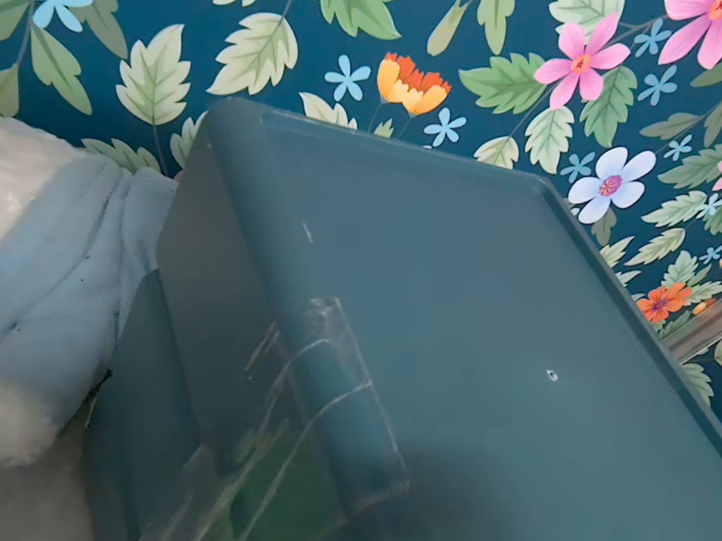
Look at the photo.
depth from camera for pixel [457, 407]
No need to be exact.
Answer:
14 cm
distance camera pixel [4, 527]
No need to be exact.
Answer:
26 cm
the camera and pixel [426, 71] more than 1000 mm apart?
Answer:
no
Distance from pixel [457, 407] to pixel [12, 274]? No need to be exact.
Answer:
23 cm
